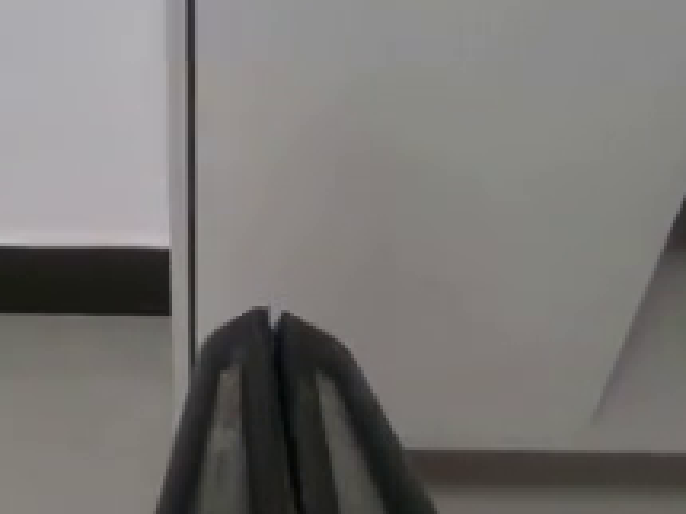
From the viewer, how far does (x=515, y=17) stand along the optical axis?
41.3 centimetres

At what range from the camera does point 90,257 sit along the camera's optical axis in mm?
735

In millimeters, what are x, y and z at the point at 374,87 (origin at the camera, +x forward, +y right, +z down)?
(423, 10, -65)

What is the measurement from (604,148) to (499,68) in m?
0.062

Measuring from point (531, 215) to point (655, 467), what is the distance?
302 millimetres

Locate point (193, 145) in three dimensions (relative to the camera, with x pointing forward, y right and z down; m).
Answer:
(0.429, -0.062, -0.045)

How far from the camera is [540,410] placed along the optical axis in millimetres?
561

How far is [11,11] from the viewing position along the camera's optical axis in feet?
2.054

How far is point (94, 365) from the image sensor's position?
2.379ft

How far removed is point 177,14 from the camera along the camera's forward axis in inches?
15.37

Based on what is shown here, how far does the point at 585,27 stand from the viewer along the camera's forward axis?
0.420m

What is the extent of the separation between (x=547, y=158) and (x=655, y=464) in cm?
32.7

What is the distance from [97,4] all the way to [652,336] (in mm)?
374

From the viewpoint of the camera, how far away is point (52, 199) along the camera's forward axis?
708mm

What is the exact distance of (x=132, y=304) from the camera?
0.761 m

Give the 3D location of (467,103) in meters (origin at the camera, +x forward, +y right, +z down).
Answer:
(0.433, 0.046, -0.059)
